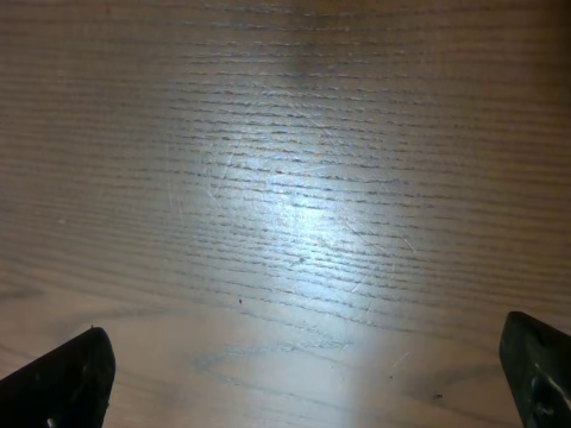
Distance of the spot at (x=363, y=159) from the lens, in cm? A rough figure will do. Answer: Roughly 16 cm
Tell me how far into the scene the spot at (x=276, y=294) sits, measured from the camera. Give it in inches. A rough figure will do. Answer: Roughly 8 in
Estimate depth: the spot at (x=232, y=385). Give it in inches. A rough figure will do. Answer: Roughly 10 in
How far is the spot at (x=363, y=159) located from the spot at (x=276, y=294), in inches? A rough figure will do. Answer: Roughly 3 in
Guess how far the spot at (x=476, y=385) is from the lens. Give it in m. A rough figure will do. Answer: Roughly 0.21 m
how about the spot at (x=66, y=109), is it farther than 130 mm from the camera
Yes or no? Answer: Yes
